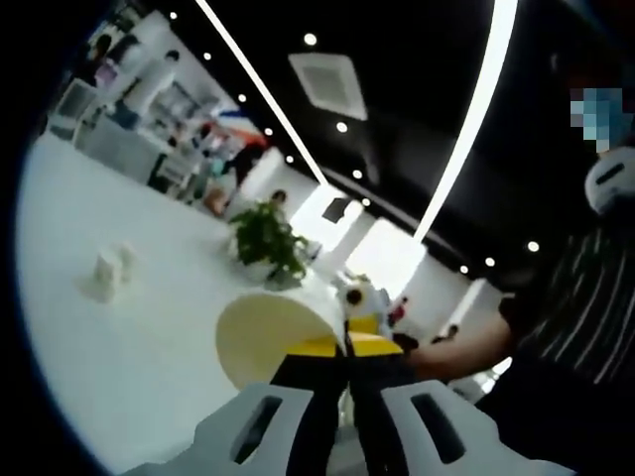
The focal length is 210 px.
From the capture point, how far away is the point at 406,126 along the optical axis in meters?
2.464

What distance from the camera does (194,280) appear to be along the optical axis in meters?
0.498

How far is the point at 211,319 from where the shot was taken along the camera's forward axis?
41.7 cm

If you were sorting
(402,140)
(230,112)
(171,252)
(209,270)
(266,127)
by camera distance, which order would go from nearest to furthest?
(171,252) < (209,270) < (402,140) < (230,112) < (266,127)

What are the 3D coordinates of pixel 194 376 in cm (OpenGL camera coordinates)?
(-24.2, -22.3, -23.9)

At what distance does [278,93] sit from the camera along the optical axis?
3407mm

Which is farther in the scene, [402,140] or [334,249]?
[334,249]

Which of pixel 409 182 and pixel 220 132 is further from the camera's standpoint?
pixel 220 132

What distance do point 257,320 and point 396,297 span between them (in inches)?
219.51

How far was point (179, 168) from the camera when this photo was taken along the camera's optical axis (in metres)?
2.003

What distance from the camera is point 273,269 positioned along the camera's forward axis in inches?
34.55

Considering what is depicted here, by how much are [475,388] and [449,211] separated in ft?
10.096

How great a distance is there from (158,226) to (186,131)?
4309 millimetres

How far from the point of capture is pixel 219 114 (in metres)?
3.815

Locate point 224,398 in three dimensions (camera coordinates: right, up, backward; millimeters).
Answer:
(-193, -260, -244)

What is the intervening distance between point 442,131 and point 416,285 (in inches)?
161.64

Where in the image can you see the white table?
(149, 327)

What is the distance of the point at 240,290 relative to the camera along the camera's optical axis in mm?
674
